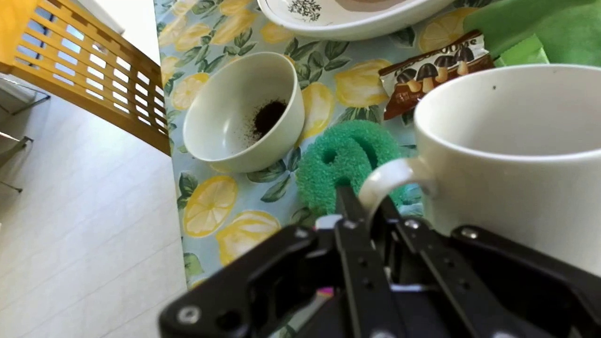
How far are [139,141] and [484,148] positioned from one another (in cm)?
203.5

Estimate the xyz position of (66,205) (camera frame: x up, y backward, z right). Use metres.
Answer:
(-0.205, -1.969, -1.347)

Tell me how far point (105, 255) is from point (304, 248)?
1.802 metres

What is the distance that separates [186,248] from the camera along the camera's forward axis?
38.8 cm

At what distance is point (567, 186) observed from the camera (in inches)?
4.19

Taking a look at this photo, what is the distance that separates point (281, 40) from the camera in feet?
1.648

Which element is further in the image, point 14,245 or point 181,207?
point 14,245

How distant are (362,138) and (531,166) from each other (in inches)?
8.12

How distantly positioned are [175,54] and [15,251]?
2.094 meters

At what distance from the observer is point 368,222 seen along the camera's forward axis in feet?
0.487

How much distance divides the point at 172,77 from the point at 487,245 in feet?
1.911

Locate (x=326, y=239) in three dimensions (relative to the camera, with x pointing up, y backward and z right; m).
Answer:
(-0.026, -0.126, 0.009)

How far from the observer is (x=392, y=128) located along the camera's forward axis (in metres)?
0.341

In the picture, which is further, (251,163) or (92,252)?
(92,252)

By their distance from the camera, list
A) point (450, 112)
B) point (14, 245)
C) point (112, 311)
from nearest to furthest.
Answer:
point (450, 112)
point (112, 311)
point (14, 245)

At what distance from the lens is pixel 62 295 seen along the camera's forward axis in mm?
1623

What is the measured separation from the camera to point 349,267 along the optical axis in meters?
0.095

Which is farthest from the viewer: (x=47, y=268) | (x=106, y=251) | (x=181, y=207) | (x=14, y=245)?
(x=14, y=245)

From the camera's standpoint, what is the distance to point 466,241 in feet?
0.381

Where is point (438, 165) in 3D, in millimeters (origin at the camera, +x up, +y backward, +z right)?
(1, -133, 53)

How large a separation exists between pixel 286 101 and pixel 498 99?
0.274 meters

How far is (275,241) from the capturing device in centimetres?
11.5

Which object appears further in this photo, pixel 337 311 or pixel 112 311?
pixel 112 311
